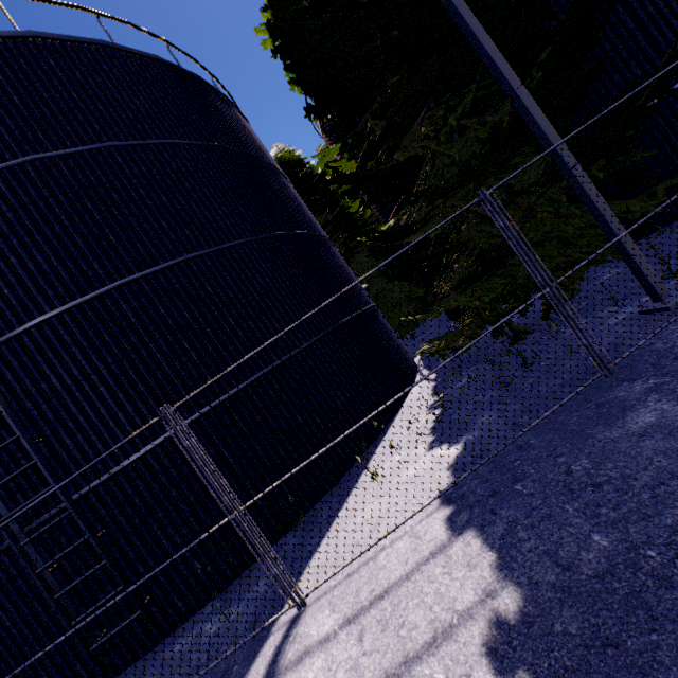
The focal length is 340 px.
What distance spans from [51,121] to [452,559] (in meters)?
10.8

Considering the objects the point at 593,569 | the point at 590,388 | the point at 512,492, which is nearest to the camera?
the point at 593,569

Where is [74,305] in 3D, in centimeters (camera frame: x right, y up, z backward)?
(-507, 64, -650)

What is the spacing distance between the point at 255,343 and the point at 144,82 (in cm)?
772

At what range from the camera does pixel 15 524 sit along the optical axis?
559 cm

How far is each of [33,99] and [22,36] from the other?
1.69 metres

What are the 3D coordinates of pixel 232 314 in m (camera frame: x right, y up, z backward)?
(-2.42, 0.57, -7.70)

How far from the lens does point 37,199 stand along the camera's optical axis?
265 inches

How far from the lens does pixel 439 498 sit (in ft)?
14.8

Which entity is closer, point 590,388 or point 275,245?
point 590,388

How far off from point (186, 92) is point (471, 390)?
37.6ft

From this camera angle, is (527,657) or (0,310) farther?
(0,310)

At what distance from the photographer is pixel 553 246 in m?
7.55

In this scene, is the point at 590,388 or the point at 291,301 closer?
the point at 590,388

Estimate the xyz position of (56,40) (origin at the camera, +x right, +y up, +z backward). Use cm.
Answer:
(-661, 698, -793)

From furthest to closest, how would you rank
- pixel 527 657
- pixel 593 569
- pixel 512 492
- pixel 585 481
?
pixel 512 492 → pixel 585 481 → pixel 593 569 → pixel 527 657

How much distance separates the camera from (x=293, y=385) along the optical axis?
25.7ft

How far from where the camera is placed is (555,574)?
2928 mm

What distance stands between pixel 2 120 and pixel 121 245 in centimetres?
335

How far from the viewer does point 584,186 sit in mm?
5477

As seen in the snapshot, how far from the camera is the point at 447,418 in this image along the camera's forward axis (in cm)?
689

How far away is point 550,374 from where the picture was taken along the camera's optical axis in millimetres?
5855

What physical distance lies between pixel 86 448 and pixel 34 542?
1720mm
